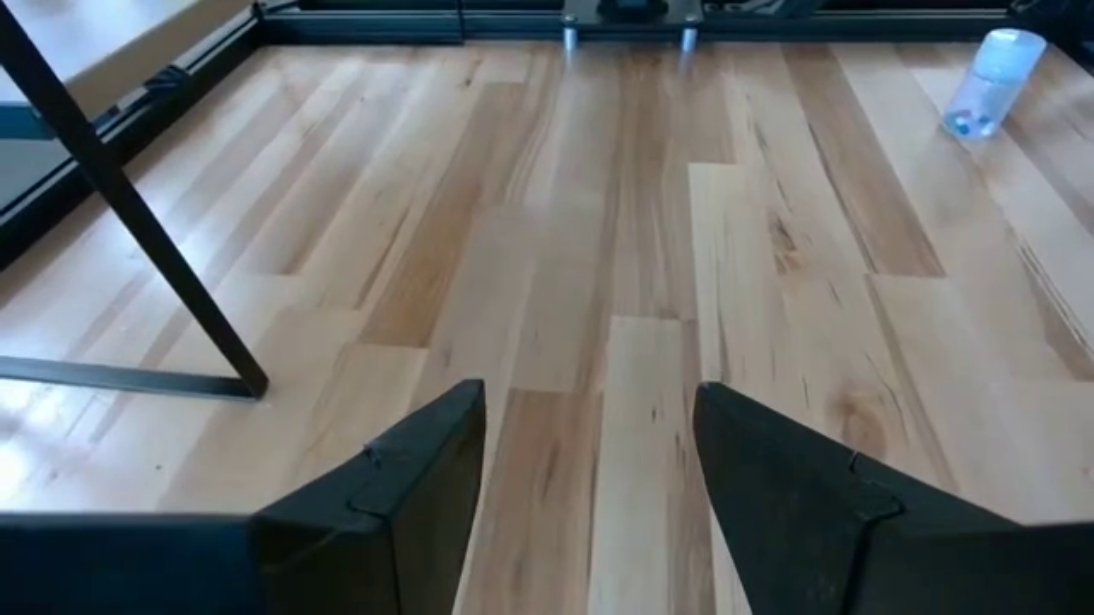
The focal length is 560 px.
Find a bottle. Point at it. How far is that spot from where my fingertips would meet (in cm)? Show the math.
Where the fingertips would meet: pixel (602, 409), depth ~ 11.0 cm
Bottle: pixel (1012, 48), depth ~ 33.8 cm
Ahead = object depth - fingertip depth = 33.8 - 11.0 = 22.8 cm
Right of the fingertips ~ 27.5 cm
Down from the fingertips ~ -18.2 cm
Distance = sqrt(ahead**2 + right**2 + down**2) = sqrt(22.8**2 + 27.5**2 + (-18.2)**2) = 40.1 cm
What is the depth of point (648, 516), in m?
0.212
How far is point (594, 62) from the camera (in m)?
0.487
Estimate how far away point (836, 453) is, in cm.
7.5
